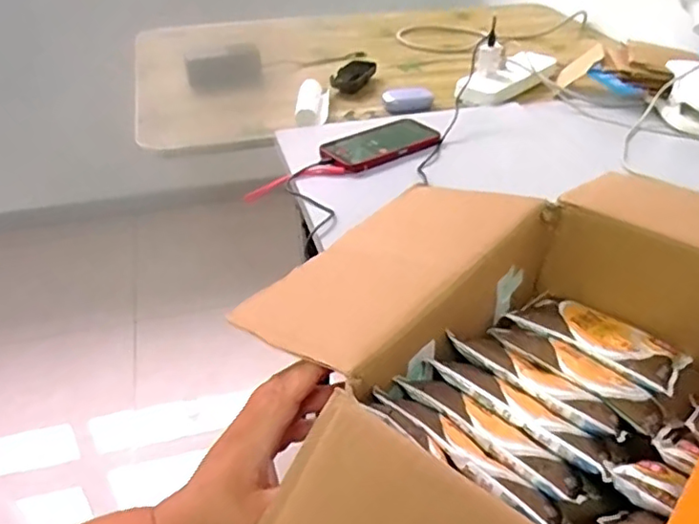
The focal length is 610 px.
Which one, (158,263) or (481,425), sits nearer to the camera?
(481,425)

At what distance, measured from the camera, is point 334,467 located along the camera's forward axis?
0.331m

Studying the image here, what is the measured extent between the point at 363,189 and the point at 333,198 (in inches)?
1.65

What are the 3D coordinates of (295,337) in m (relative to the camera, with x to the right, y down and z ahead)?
(-0.036, 0.049, 0.401)

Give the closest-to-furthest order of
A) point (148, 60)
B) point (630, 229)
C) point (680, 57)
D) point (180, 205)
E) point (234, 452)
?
point (234, 452)
point (630, 229)
point (680, 57)
point (148, 60)
point (180, 205)

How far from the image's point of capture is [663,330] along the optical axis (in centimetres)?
49.7

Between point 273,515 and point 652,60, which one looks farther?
point 652,60

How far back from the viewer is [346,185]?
770 mm

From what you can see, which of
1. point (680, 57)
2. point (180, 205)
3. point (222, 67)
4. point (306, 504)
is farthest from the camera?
point (180, 205)

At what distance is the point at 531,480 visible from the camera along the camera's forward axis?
0.344m

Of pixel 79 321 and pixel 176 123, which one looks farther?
pixel 79 321

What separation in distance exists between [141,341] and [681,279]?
1651 millimetres

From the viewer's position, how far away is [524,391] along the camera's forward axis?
1.310ft

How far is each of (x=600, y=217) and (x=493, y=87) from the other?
585 millimetres

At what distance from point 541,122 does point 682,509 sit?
73.5 cm

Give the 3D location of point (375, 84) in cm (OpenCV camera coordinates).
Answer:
(4.6, -30.8, 106.0)

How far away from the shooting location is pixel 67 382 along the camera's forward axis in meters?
1.742

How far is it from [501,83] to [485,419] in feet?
2.556

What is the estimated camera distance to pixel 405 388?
1.297 ft

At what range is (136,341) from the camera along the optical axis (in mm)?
1812

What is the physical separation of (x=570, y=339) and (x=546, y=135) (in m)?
0.539

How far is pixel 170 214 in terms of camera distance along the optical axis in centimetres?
206.0

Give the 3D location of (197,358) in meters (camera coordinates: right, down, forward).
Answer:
(-0.512, 0.323, 2.047)
